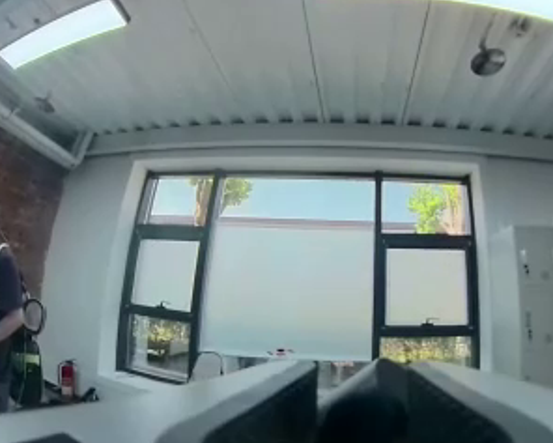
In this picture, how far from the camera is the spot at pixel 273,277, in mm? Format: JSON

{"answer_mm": 2537}

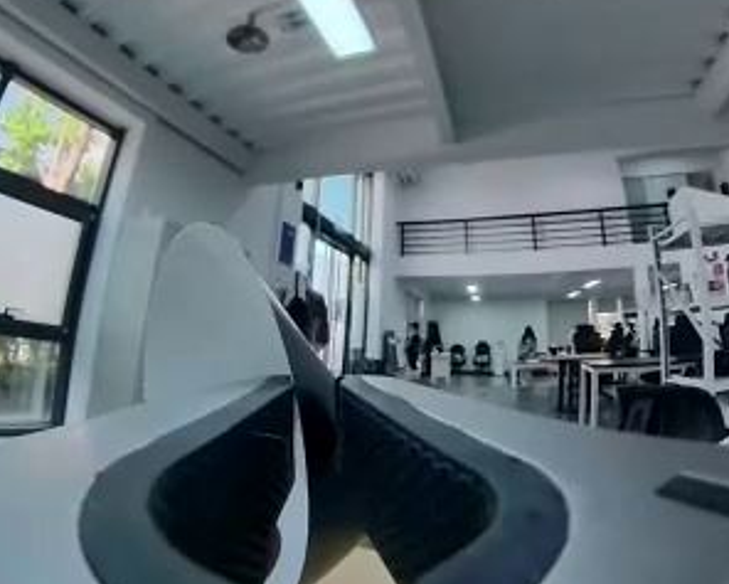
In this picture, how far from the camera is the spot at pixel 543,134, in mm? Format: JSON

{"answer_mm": 2306}

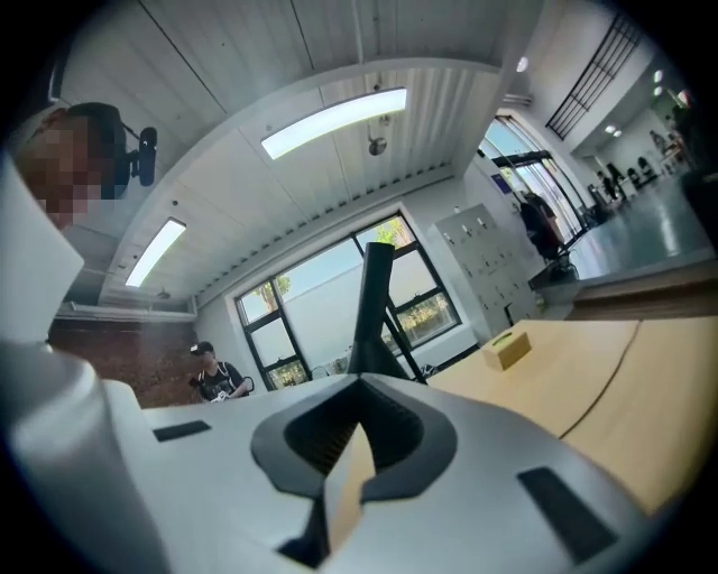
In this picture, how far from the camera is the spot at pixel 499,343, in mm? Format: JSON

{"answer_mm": 533}

